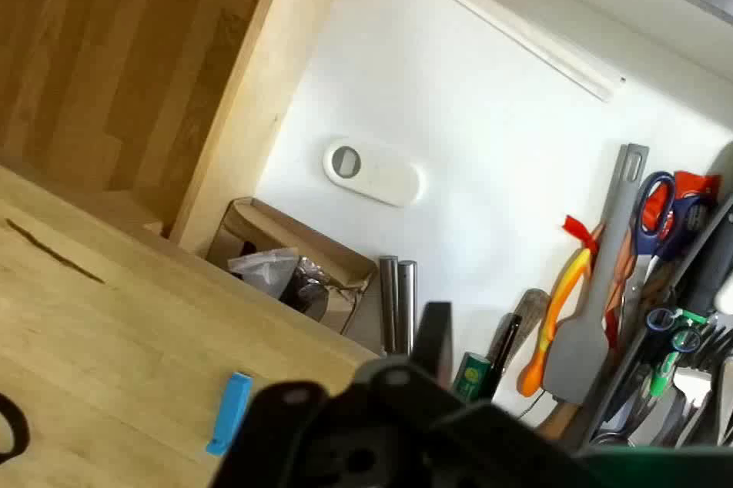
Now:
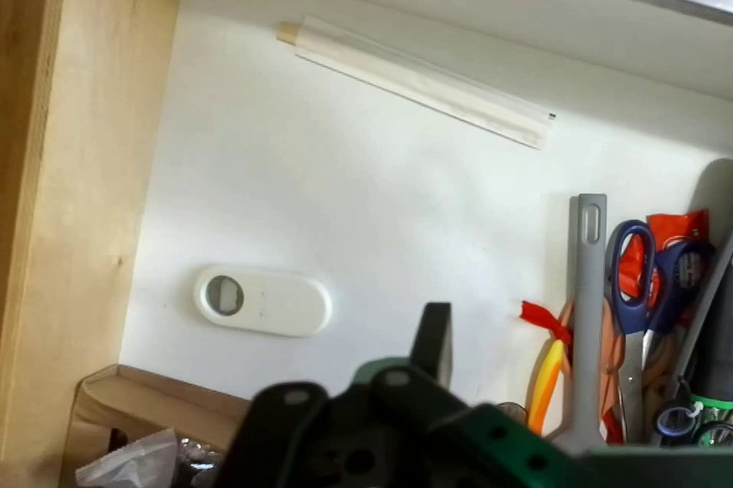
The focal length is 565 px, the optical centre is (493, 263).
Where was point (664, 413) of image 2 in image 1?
[653, 311]
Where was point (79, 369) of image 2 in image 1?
[233, 192]
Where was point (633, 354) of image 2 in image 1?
[639, 271]
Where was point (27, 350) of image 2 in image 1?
[215, 165]
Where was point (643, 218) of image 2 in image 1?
[671, 171]
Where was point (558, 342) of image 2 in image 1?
[586, 251]
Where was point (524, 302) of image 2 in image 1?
[568, 216]
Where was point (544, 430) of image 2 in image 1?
[560, 315]
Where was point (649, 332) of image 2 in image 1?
[655, 257]
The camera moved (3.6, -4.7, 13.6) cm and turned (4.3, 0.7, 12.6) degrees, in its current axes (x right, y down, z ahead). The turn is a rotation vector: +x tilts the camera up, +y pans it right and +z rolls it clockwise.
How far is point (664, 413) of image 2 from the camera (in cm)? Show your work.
Same point in image 1: (653, 311)
Lens distortion: small
Without the rotation = (653, 311) rotated by (-4.3, -0.7, -12.6) degrees = (658, 318)
Parallax in y = 318 - 413 = -95 px
Pixels from centre = 318 - 263 = 55 px
Depth = (focal length * move down - pixels from centre * move ahead) / parallax = (565 * (-4.7) - 55 * 13.6) / (-95) = (-2655.5 - 748) / (-95) = -3403.5 / (-95) = 35.8 cm
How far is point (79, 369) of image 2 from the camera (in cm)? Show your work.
Same point in image 1: (233, 192)
Lens distortion: small
Without the rotation = (233, 192) rotated by (-4.3, -0.7, -12.6) degrees = (221, 293)
Parallax in x = 221 - 79 = 142 px
Pixels from centre = 221 - 493 = -272 px
Depth = (focal length * move right - pixels from centre * move ahead) / parallax = (565 * 3.6 - (-272) * 13.6) / 142 = (2034 - (-3699.2)) / 142 = 5733.2 / 142 = 40.4 cm
